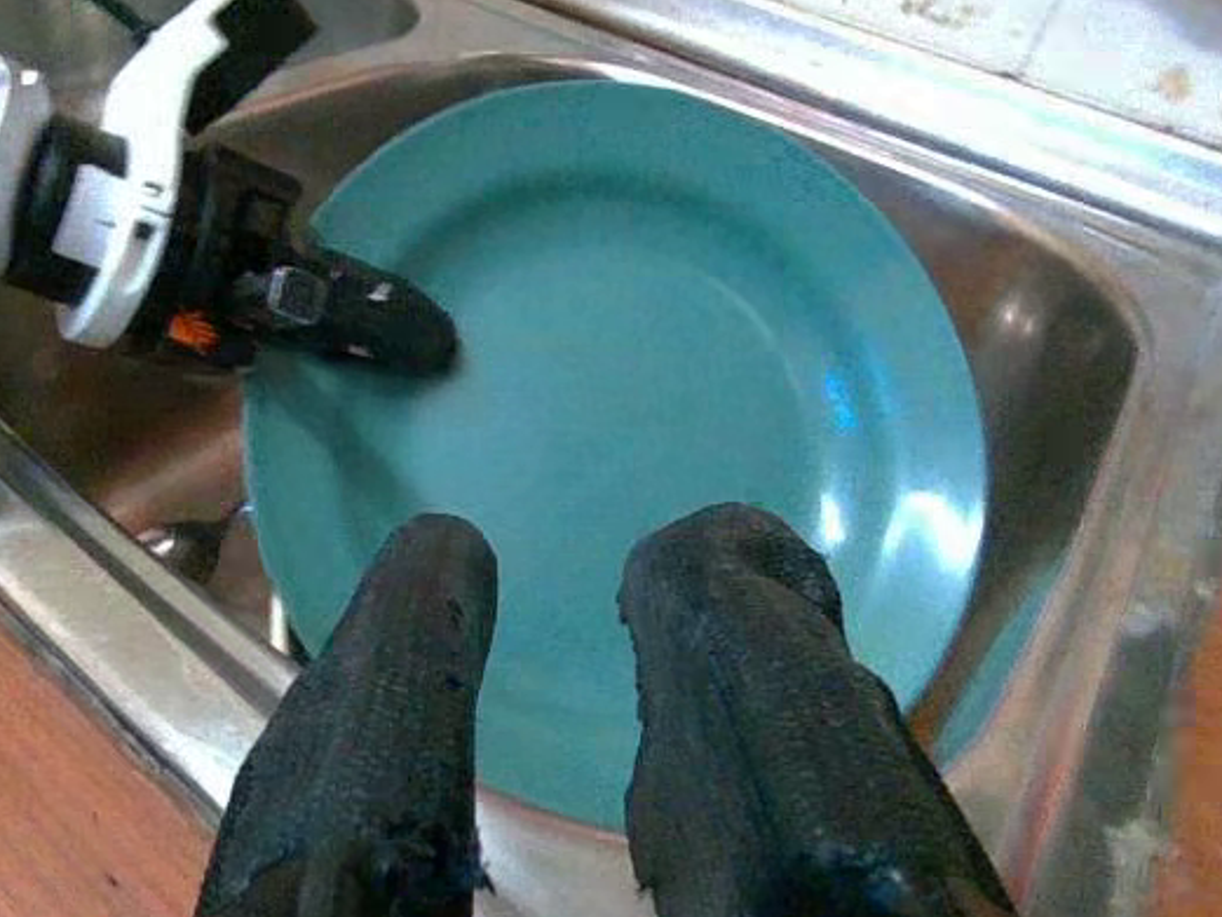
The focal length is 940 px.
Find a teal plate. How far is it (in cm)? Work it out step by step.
Pixel: (700, 324)
Opposite edges: (273, 580), (937, 296)
Size in pixels = √((937 − 273)² + (580 − 296)²) = 722 px
Real size ≈ 22.4 cm
Depth = focal length × real size ÷ size in pixels = 940 × 22.4 ÷ 722 = 29.2 cm
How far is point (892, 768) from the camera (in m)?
0.06
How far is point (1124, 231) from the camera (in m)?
0.40
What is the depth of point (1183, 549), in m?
0.25
